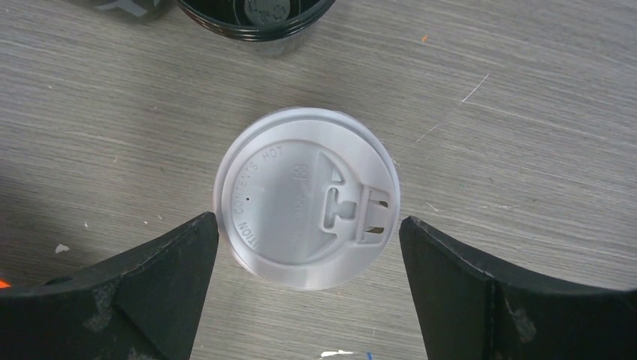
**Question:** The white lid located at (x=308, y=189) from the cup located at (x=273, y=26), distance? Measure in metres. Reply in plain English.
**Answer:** Approximately 0.071 m.

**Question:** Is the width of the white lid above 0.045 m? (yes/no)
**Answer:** Yes

